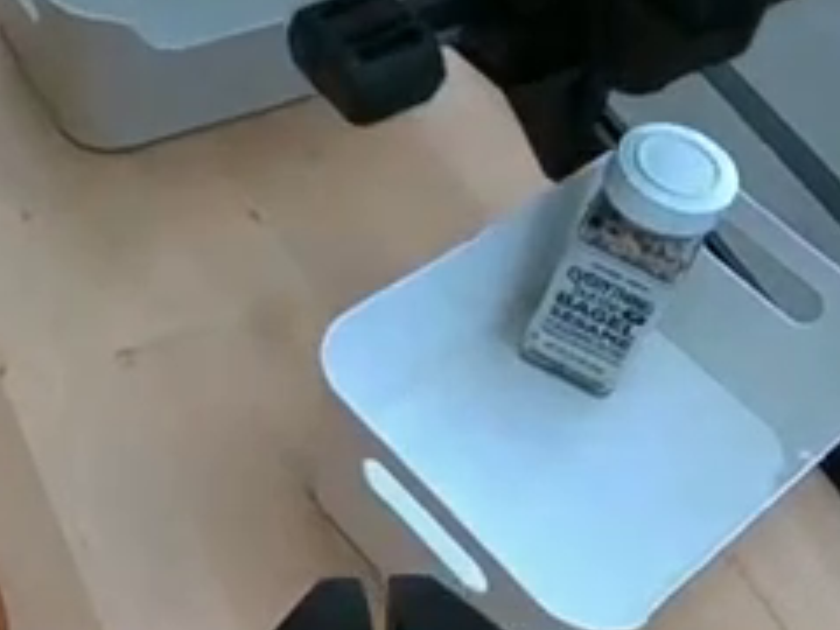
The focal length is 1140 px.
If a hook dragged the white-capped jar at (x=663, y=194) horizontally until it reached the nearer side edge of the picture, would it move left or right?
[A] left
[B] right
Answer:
B
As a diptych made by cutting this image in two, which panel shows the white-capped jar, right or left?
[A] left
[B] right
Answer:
B
